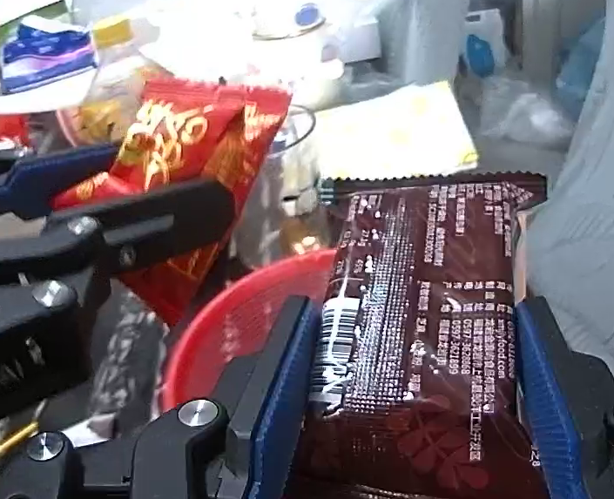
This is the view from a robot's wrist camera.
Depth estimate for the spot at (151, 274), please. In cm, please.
Approx. 15.2 centimetres.
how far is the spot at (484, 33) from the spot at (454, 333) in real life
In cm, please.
Approx. 209.9 centimetres.
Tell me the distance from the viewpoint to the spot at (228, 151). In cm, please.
Approx. 15.7 centimetres.
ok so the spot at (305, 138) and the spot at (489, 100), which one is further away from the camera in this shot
The spot at (489, 100).
